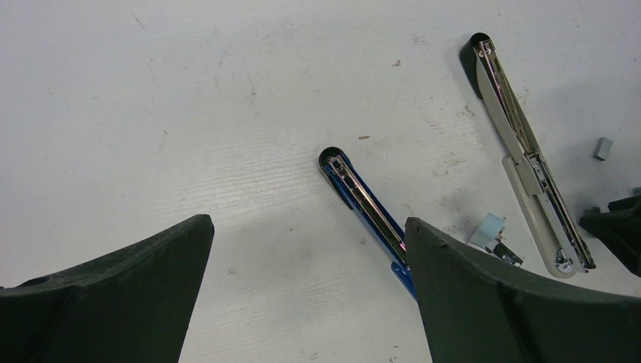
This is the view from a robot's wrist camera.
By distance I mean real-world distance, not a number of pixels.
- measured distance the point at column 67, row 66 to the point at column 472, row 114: 426 millimeters
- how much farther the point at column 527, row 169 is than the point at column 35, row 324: 292 millimeters
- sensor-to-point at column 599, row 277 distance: 380 millimeters
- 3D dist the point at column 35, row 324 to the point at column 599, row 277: 505 millimeters
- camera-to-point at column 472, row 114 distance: 370 millimeters
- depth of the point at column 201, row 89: 333 millimeters
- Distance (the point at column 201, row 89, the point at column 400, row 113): 212 millimeters
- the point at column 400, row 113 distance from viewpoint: 359 millimeters
